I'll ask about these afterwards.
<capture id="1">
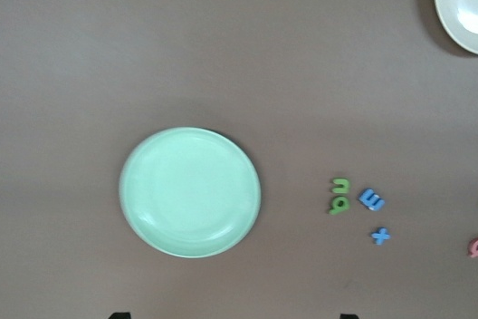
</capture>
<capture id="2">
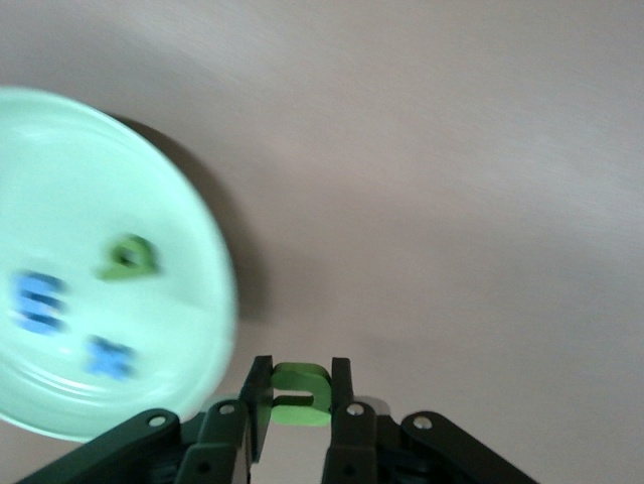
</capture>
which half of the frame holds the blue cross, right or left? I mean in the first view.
right
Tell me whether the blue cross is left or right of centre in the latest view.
left
